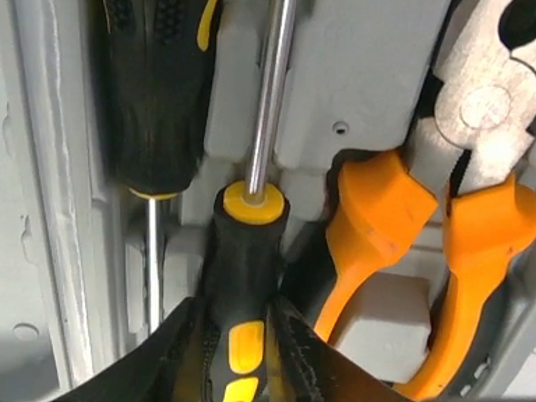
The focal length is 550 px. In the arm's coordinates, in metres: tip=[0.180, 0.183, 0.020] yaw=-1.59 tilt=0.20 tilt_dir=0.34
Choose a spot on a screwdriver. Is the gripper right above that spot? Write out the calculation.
Screwdriver: at (239, 281)
Where the gripper would land: (233, 307)
Offset right in the picture ≈ 0.002 m
Offset up in the picture ≈ 0.017 m
Picture right, in the arm's axes = (cos(yaw), sin(yaw)) = (cos(-1.59), sin(-1.59)) = (-0.019, -1.000)
Picture up, in the arm's axes = (-sin(yaw), cos(yaw)) = (1.000, -0.019)
Move = offset right × picture right + offset up × picture up = 0.002 × (-0.019, -1.000) + 0.017 × (1.000, -0.019) = (0.017, -0.002) m
Goal = tip + move = (0.180, 0.183) + (0.017, -0.002) = (0.197, 0.181) m
Length of the move = √(0.017² + (-0.002)²) = 0.017 m
Lined up (within 0.02 m)? 0.017 < 0.02, so yes
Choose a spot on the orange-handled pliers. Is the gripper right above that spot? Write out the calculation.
Orange-handled pliers: at (503, 57)
Where the gripper would land: (233, 307)
Offset right in the picture ≈ 0.050 m
Offset up in the picture ≈ 0.072 m
Picture right, in the arm's axes = (cos(yaw), sin(yaw)) = (cos(-1.59), sin(-1.59)) = (-0.019, -1.000)
Picture up, in the arm's axes = (-sin(yaw), cos(yaw)) = (1.000, -0.019)
Move = offset right × picture right + offset up × picture up = 0.050 × (-0.019, -1.000) + 0.072 × (1.000, -0.019) = (0.071, -0.051) m
Goal = tip + move = (0.180, 0.183) + (0.071, -0.051) = (0.251, 0.132) m
Length of the move = √(0.071² + (-0.051)²) = 0.087 m
Lined up (within 0.02 m)? 0.087 ≥ 0.02, so no
